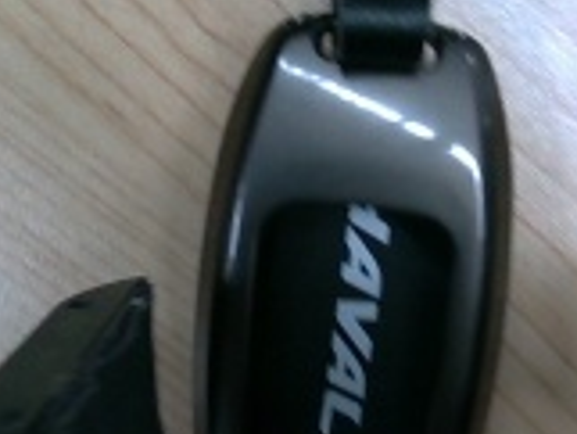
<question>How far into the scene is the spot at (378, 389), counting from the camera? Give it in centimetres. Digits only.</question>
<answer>11.0</answer>
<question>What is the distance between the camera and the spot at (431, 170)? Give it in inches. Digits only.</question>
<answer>4.0</answer>
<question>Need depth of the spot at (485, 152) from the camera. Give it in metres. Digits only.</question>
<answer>0.102</answer>
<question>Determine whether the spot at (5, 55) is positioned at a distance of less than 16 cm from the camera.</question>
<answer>Yes.</answer>
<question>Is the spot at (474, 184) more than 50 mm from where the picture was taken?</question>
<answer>Yes.</answer>
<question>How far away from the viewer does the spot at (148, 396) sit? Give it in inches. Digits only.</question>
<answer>4.0</answer>
